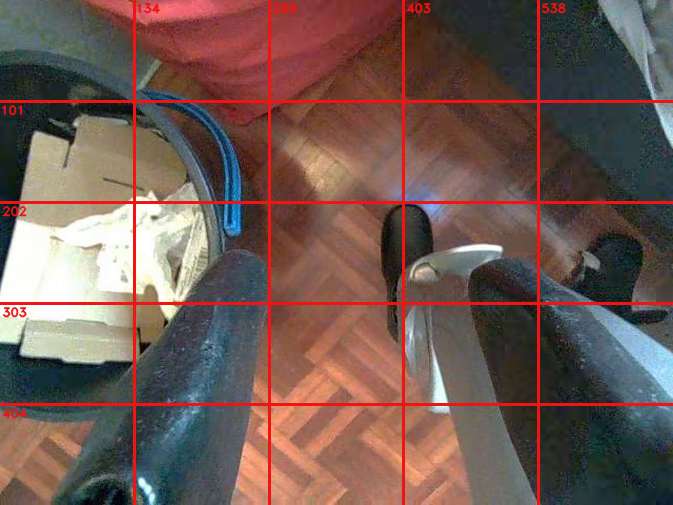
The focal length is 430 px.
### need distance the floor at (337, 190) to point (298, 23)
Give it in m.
Estimated: 0.250 meters.

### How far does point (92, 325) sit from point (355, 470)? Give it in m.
I get 0.448 meters.

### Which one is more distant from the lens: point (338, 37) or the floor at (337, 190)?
Farther: the floor at (337, 190)

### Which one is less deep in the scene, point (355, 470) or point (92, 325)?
The nearer one is point (92, 325).

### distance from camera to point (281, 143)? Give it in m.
That's 0.611 meters.

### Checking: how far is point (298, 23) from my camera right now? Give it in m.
It's 0.407 meters away.

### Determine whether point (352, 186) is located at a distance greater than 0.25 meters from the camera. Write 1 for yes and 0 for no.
1

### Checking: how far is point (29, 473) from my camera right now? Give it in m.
Looks like 0.716 meters.

